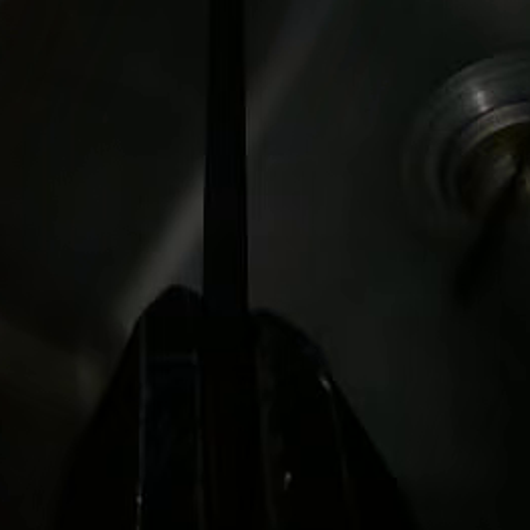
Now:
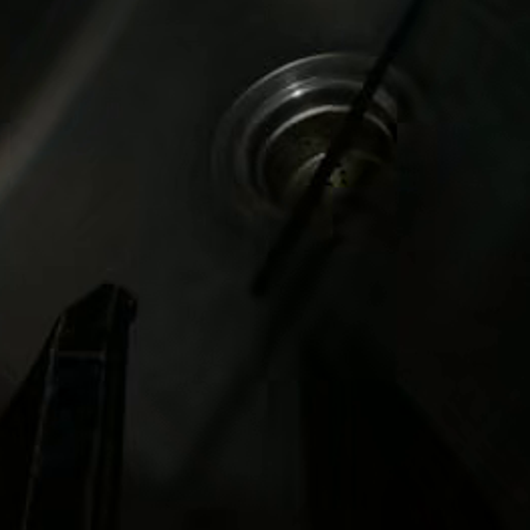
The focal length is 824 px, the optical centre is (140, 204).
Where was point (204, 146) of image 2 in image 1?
[388, 162]
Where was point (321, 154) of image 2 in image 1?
[511, 161]
